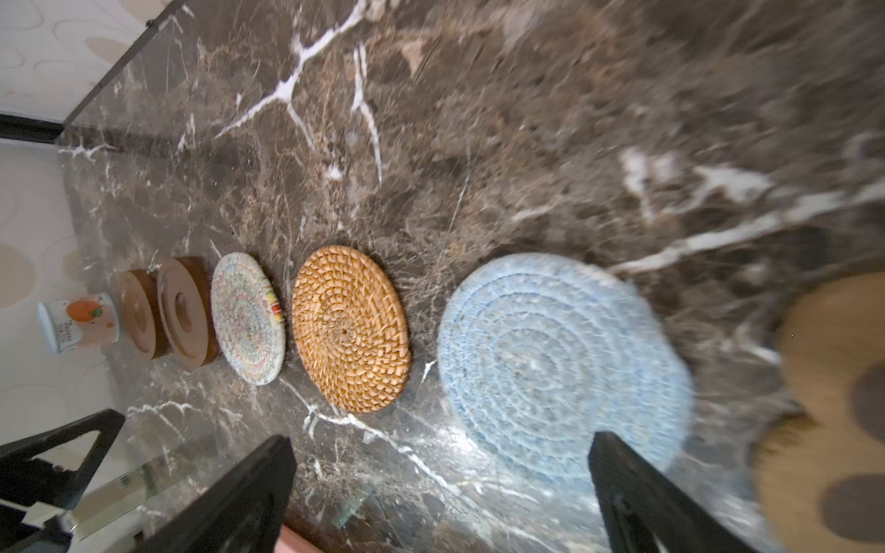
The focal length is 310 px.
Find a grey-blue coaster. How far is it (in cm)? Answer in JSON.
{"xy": [565, 364], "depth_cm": 13.3}
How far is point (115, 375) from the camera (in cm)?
52.2
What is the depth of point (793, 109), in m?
0.09
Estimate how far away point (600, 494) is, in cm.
9.0
